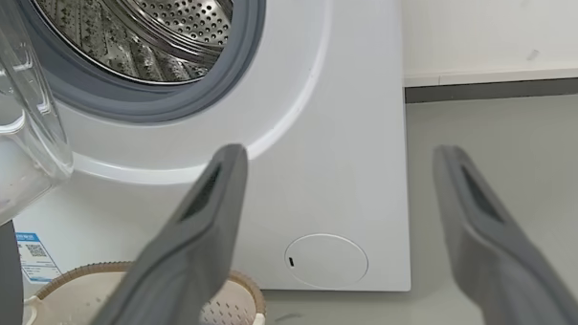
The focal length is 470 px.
> In terms of distance to the camera, which is greater: the surface at (267, 32) or the surface at (62, 69)? Reply in plain English.
Looks like the surface at (62, 69).
> In terms of distance to the camera, which is greater: the surface at (102, 225) or the surface at (515, 62)? Reply in plain English.
Looks like the surface at (515, 62).
> In terms of distance to the camera, which is greater: the surface at (495, 92) or the surface at (212, 81)? Reply in plain English.
Looks like the surface at (495, 92).
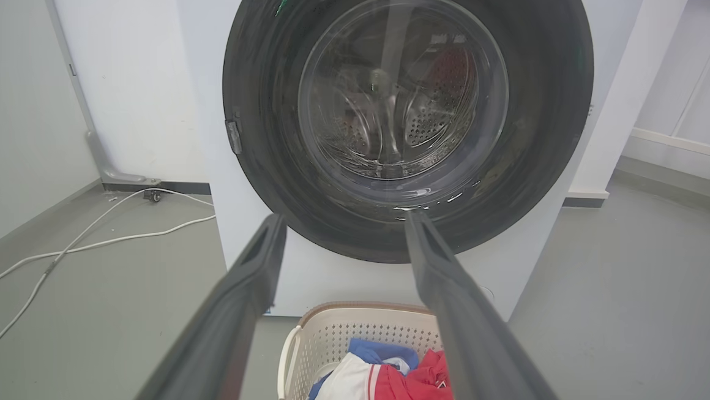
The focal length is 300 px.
> In terms of distance to the camera, which is greater: the surface at (362, 384) or the surface at (601, 238)? Reply in plain English.
Looks like the surface at (601, 238).
> In terms of distance to the camera, which is greater: the surface at (369, 72) or the surface at (104, 397)? Reply in plain English.
Looks like the surface at (104, 397).
> In terms of distance to the camera, which is greater: the surface at (417, 327) or the surface at (224, 160)? Reply in plain English.
Looks like the surface at (417, 327).
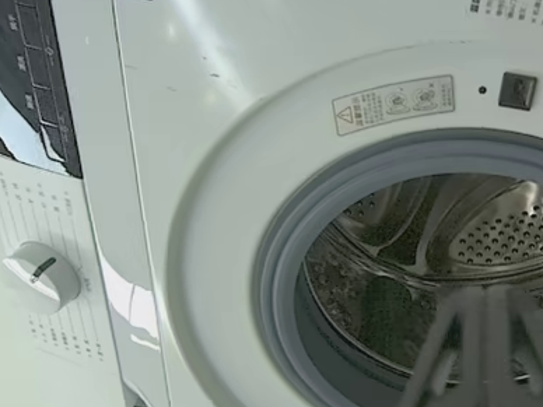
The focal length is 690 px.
> In terms of distance to the camera, which is greater: the surface at (249, 319) or the surface at (265, 129)? Reply in plain English.
Looks like the surface at (249, 319).
> In terms of distance to the camera, which is greater: the surface at (360, 132) or the surface at (329, 385)? Reply in plain English.
Looks like the surface at (329, 385).
